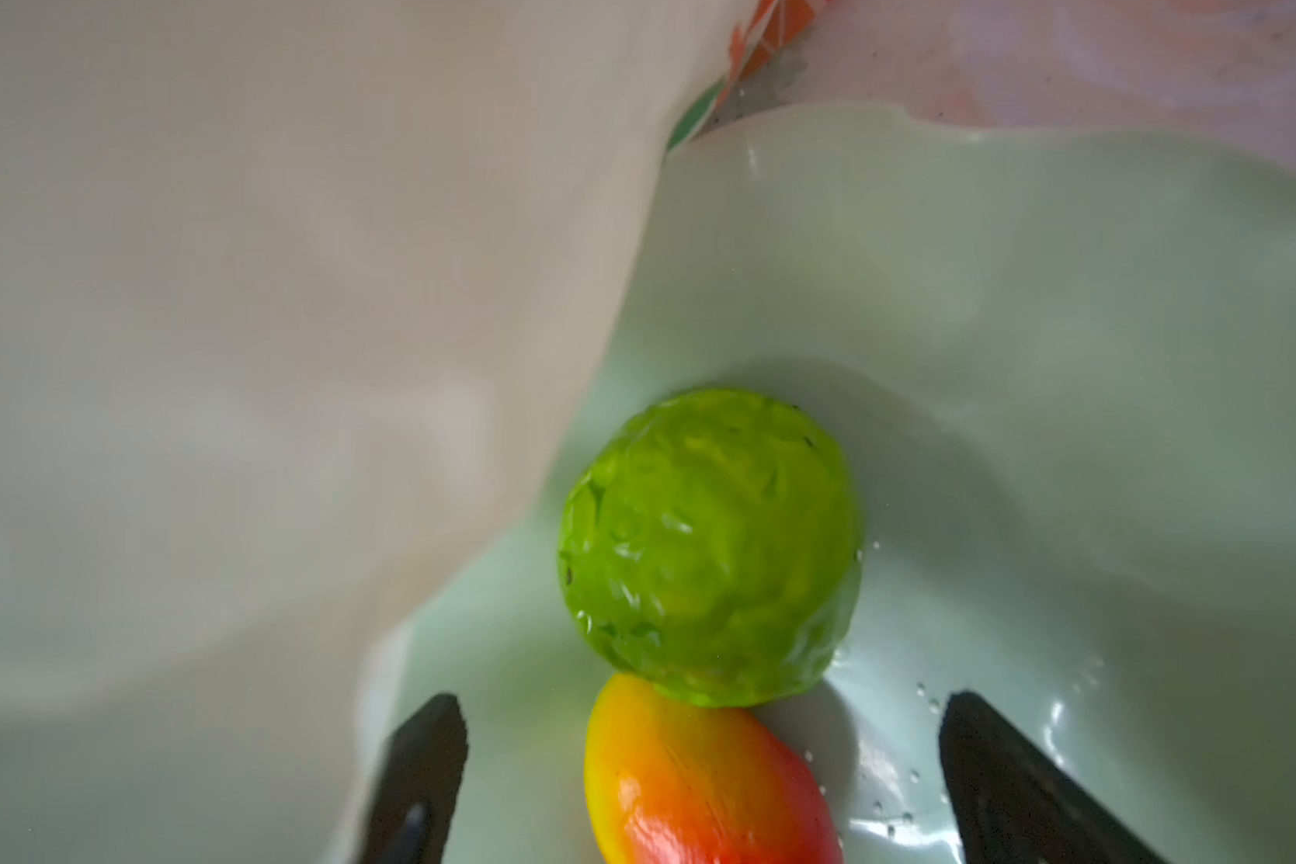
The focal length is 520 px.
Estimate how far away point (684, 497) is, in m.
0.10
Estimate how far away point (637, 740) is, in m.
0.13
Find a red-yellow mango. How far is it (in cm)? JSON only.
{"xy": [699, 779], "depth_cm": 12.7}
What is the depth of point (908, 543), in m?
0.14
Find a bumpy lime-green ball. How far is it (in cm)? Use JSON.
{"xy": [710, 546], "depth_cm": 9.6}
